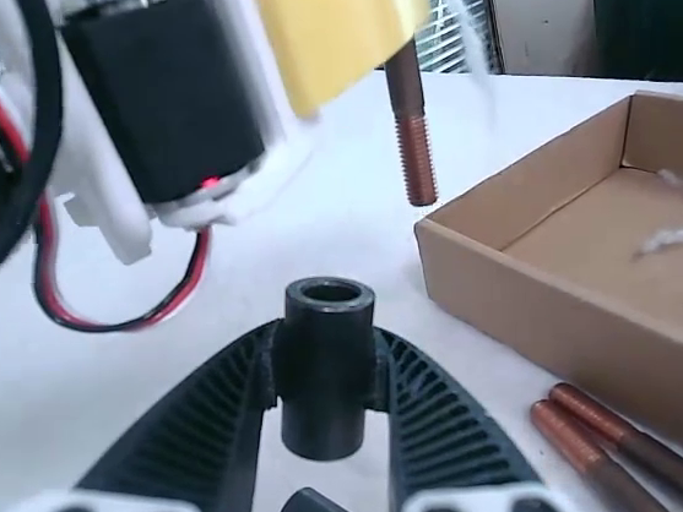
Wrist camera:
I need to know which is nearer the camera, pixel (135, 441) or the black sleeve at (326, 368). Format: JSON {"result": "pixel (135, 441)"}
